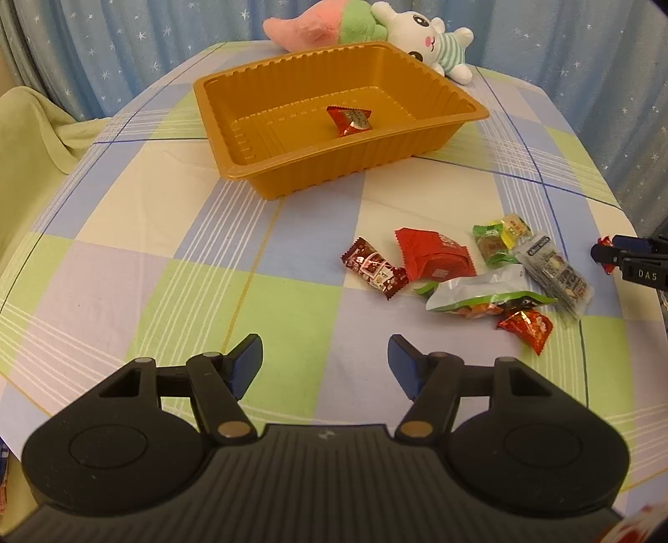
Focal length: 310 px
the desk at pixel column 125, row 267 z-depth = 243 mm
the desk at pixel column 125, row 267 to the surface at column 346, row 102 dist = 329 mm
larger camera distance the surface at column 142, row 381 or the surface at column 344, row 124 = The surface at column 344, row 124
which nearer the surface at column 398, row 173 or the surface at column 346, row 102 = The surface at column 398, row 173
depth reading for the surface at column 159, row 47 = 650 mm
